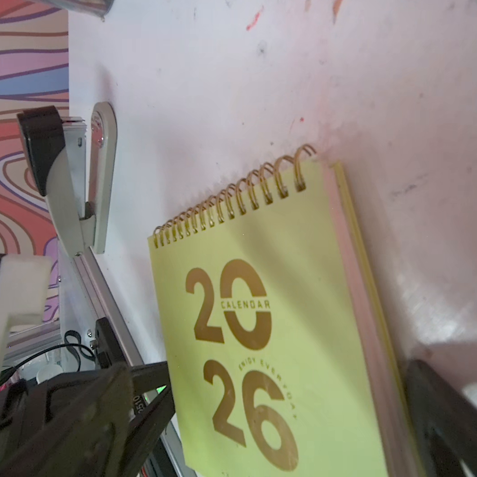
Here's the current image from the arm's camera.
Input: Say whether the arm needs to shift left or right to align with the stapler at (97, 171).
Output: With the gripper as reference, the stapler at (97, 171) sits to the left.
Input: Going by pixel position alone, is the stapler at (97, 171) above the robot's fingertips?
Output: Yes.
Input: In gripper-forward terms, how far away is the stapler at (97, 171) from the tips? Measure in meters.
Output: The forward distance from the fingertips along the approach axis to the stapler at (97, 171) is 0.192 meters.
